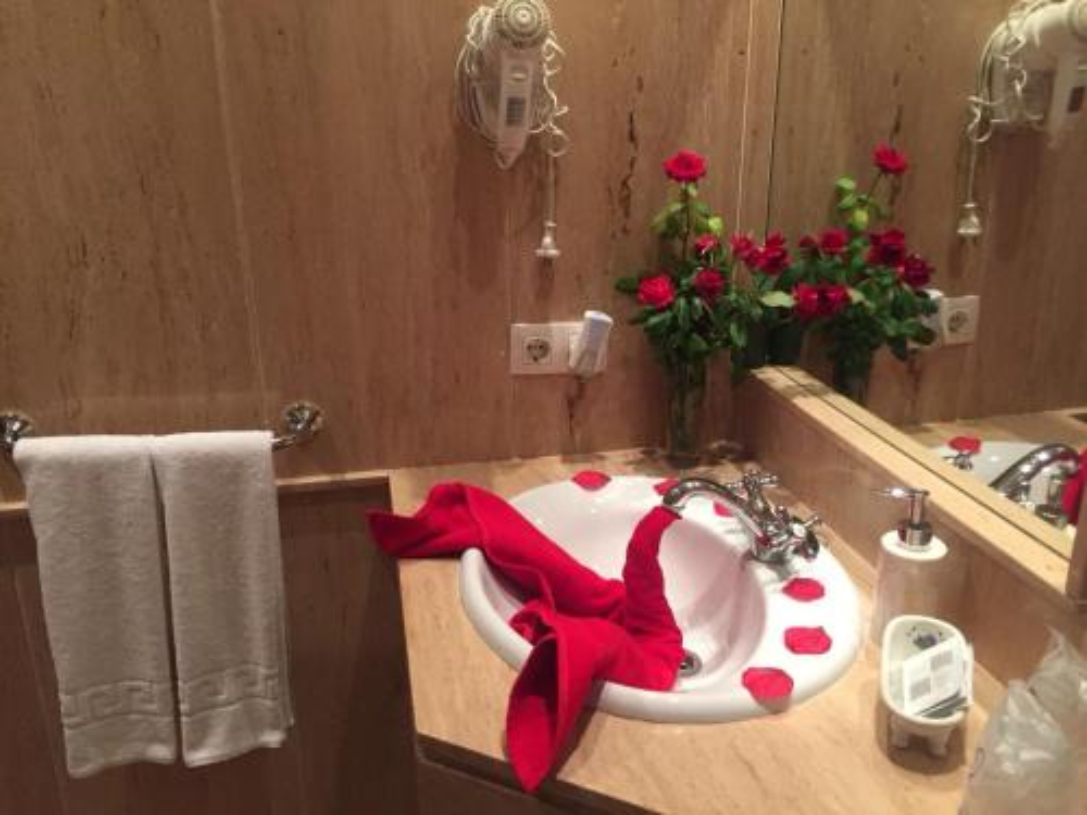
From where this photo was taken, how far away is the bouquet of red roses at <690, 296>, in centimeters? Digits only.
188.1
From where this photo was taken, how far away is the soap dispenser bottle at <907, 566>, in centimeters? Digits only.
152.2
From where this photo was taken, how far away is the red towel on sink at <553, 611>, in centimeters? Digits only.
157.6
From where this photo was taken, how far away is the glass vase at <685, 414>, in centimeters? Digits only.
198.9
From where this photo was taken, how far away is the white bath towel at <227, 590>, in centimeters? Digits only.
185.6
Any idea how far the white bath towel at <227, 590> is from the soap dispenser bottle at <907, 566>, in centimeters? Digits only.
92.9
